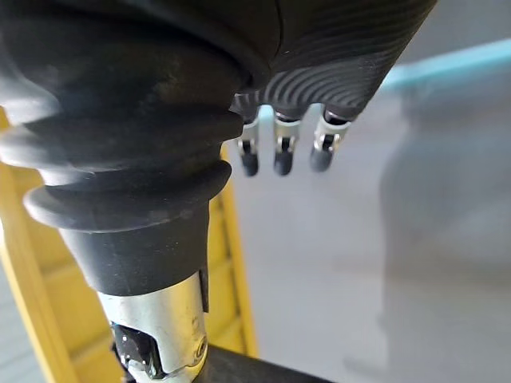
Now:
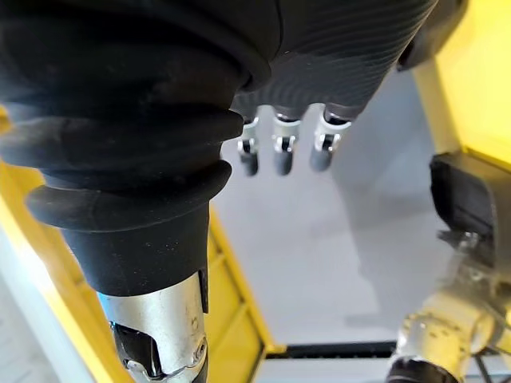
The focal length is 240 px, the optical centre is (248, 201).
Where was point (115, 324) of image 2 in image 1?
on the gripper
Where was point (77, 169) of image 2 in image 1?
on the gripper
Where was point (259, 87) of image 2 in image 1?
on the gripper
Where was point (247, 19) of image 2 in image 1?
on the gripper
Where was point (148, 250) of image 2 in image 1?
on the gripper
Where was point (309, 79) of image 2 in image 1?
on the gripper
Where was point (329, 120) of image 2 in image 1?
on the gripper
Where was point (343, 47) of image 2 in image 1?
on the gripper
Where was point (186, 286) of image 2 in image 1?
on the gripper
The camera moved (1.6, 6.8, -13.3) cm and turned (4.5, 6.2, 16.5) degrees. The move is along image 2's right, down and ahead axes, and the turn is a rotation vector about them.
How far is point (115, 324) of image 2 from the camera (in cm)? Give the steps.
In image 1: it moves with the camera, so can't triangulate
Depth by eye ≈ 7.5 cm
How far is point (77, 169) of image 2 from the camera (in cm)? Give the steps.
In image 1: it moves with the camera, so can't triangulate
Depth by eye ≈ 4.9 cm
